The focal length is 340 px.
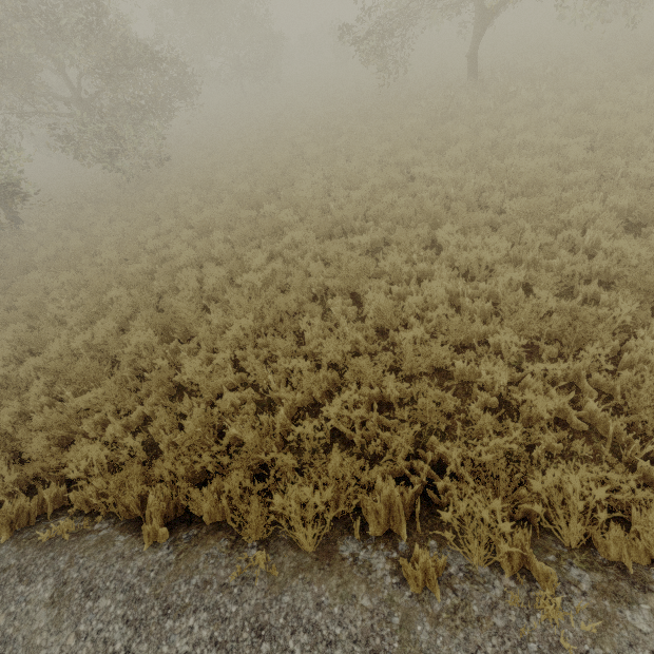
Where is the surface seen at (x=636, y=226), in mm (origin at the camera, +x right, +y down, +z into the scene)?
(5712, -1853, 6215)

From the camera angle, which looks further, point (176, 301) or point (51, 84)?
point (51, 84)

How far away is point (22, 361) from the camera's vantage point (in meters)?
7.91

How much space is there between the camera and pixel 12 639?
11.1ft

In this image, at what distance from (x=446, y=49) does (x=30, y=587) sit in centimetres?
2995

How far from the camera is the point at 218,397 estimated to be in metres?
5.77

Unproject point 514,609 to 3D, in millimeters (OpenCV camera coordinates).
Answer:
(1493, 2252, 2652)

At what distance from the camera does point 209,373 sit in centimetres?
597

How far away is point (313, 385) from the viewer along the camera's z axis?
485cm

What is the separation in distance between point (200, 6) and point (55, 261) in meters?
20.8

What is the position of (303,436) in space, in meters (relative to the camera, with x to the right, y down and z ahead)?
(-0.32, 1.47, 4.53)

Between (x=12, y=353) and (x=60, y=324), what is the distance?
1.38 meters

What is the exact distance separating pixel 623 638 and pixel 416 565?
147 centimetres

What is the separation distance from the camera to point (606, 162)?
724cm

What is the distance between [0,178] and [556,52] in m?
23.2

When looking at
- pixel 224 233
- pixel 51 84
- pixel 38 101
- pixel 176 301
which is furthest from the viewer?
pixel 51 84

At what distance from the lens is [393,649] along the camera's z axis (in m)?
2.64

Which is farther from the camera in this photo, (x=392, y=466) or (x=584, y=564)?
(x=392, y=466)

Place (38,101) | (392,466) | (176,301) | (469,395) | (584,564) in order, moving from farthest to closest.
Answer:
(38,101)
(176,301)
(469,395)
(392,466)
(584,564)

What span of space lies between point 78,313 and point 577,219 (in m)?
10.6

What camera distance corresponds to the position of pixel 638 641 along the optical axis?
2.36 metres

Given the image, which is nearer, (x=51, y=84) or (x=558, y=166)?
(x=558, y=166)

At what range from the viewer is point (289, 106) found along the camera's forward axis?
20.7 m
